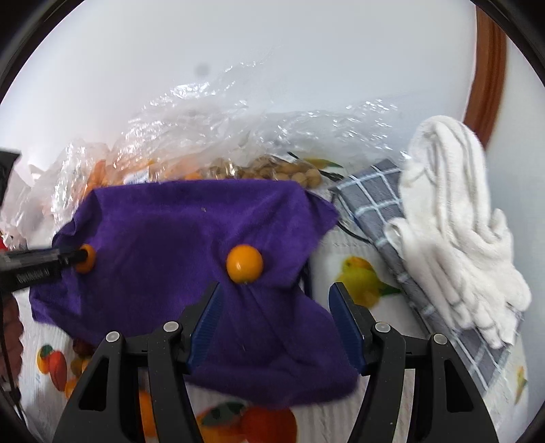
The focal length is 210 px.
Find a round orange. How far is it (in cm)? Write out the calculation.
Location: (245, 260)
Endpoints: (242, 244), (246, 282)
Size in pixels = sqrt((246 - 242)^2 + (282 - 244)^2) = 38 px
Actual size ≈ 3.3 cm
Depth = focal length * actual size / size in pixels = 210 * 3.3 / 38 = 18.2 cm
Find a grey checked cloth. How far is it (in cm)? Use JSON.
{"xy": [370, 194], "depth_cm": 23.0}
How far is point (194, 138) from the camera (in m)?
0.26
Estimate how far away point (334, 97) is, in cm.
25.6
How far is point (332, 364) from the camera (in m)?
0.11
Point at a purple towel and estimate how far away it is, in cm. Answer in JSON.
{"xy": [163, 240], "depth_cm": 21.9}
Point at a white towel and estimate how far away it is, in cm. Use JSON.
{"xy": [455, 246], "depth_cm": 14.8}
